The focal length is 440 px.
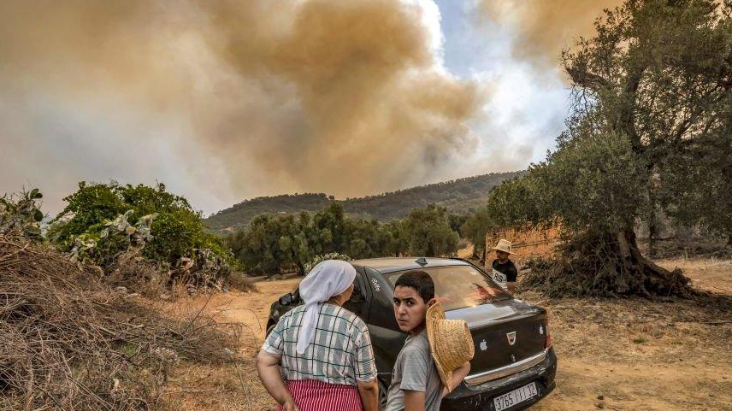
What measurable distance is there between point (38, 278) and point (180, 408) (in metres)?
2.80

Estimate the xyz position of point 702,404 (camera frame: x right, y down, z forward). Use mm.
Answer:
(3754, 2222, 4818)

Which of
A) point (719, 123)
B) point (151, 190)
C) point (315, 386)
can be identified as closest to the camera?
point (315, 386)

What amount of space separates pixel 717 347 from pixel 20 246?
1063 cm

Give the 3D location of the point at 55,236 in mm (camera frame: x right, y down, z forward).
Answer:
(-8734, 865, 12601)

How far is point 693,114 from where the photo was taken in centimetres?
958

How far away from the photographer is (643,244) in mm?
24557

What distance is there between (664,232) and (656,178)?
18.9 m

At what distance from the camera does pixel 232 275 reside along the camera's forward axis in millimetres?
17734

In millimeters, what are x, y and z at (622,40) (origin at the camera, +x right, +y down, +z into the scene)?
(7185, -4624, 12022)

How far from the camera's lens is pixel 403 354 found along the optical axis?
2293mm

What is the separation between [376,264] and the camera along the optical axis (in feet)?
16.9

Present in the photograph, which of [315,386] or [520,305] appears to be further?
[520,305]

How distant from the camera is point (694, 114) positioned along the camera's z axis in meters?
9.56

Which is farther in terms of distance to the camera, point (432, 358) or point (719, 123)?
point (719, 123)

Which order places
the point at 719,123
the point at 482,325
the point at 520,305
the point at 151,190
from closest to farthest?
the point at 482,325, the point at 520,305, the point at 719,123, the point at 151,190

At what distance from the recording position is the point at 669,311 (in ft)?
30.9

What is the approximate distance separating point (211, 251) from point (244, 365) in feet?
34.7

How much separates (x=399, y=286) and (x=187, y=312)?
6441 mm

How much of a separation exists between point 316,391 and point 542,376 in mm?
2773

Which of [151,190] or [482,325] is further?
[151,190]

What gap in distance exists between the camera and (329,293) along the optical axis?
7.62ft

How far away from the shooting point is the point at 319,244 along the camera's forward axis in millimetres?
38185
